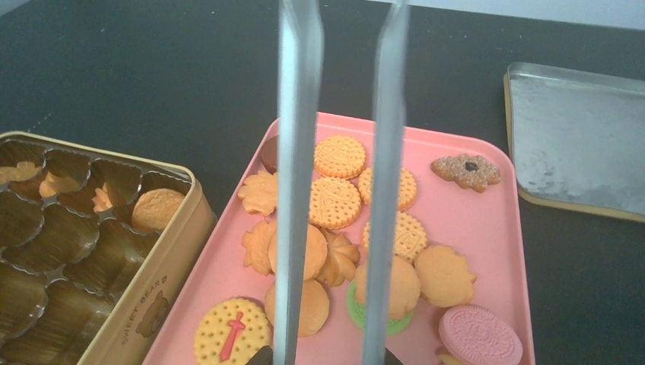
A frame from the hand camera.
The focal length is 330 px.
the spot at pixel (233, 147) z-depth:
31.7 centimeters
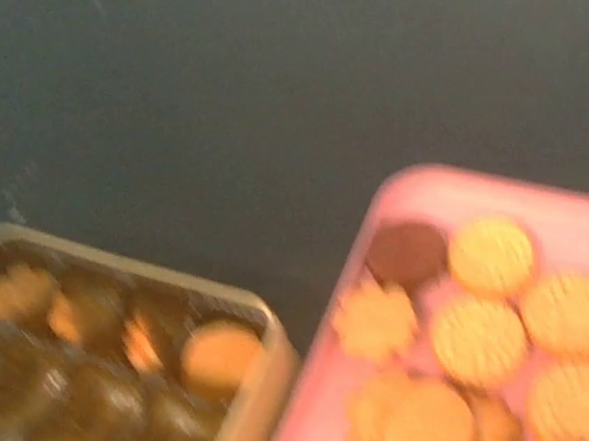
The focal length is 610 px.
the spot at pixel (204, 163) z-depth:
42.3 centimeters
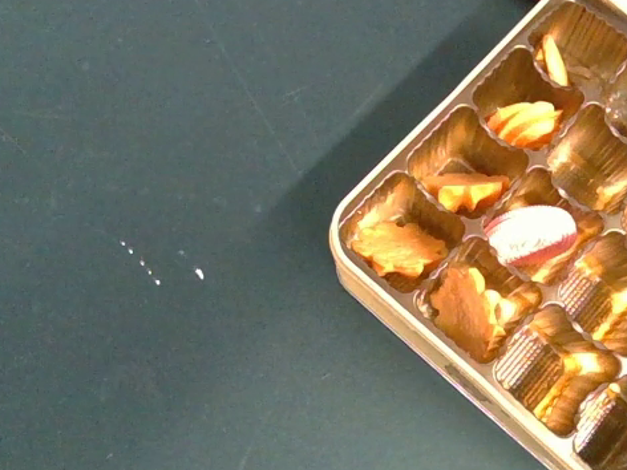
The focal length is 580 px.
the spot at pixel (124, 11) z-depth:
33.9 centimeters
